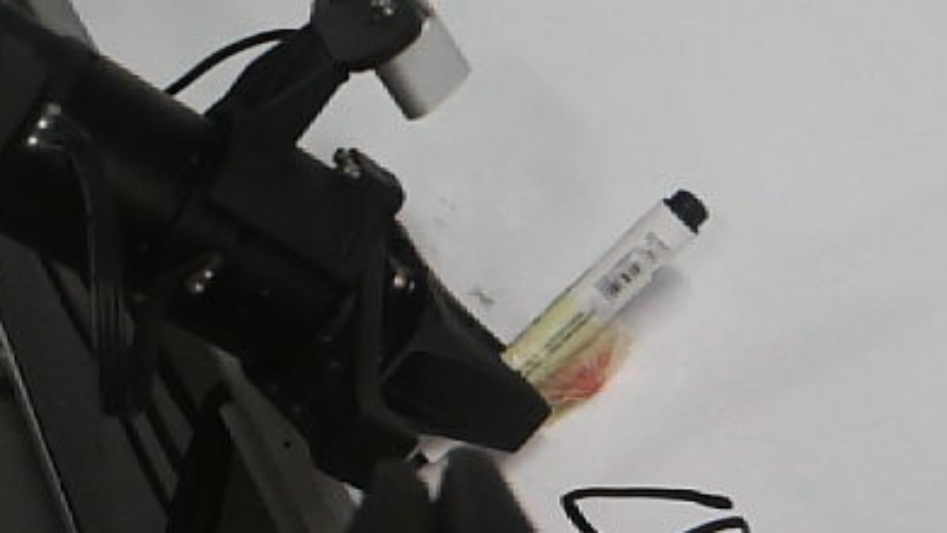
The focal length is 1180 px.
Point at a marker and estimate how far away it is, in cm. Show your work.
Pixel: (582, 311)
Edge pixels: (521, 372), (696, 197)
Apparent size = sqrt((696 - 521)^2 + (372 - 197)^2) = 247 px
True size ≈ 8.2 cm
Depth = focal length * true size / apparent size = 1180 * 8.2 / 247 = 39.2 cm
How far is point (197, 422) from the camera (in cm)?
61.0
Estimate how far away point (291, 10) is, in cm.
52.9
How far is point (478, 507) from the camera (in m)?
0.099
